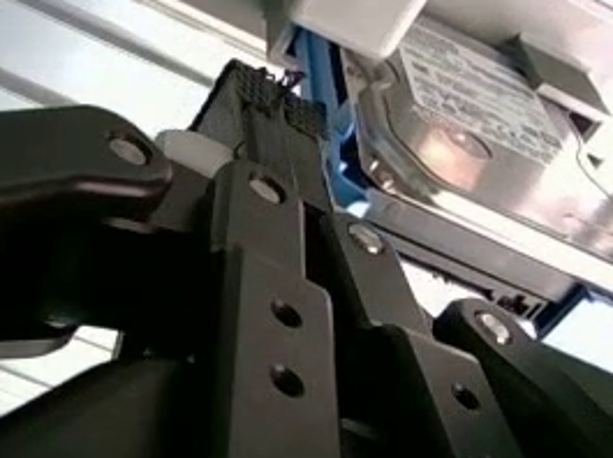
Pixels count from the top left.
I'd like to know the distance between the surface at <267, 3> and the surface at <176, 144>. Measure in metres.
0.235
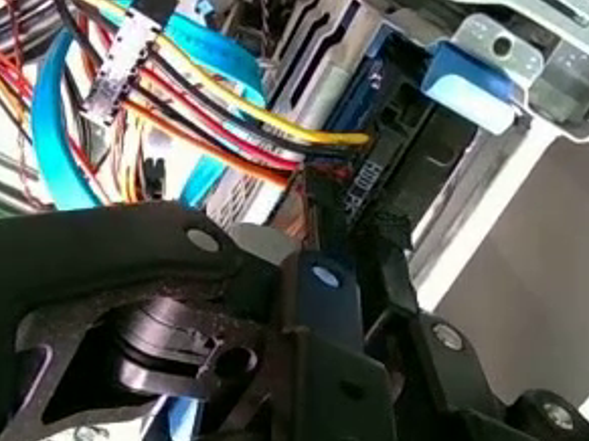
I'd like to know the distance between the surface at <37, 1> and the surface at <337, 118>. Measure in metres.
0.120
